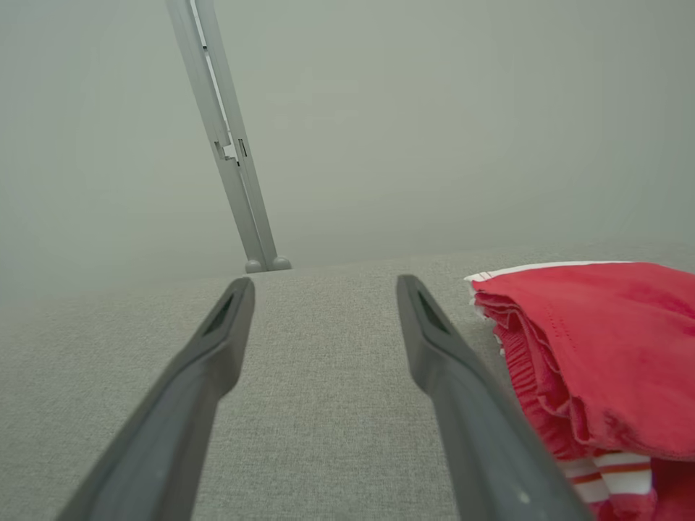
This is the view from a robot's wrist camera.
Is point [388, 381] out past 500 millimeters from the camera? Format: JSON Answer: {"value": false}
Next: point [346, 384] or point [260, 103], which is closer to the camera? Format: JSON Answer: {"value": "point [346, 384]"}
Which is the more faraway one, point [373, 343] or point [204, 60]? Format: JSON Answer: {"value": "point [204, 60]"}
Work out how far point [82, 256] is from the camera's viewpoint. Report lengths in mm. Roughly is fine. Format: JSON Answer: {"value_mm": 821}
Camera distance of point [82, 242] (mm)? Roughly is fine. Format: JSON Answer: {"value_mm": 801}
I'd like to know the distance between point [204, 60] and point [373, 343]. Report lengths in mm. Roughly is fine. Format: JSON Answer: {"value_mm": 595}
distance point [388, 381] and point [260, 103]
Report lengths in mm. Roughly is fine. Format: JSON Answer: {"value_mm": 562}
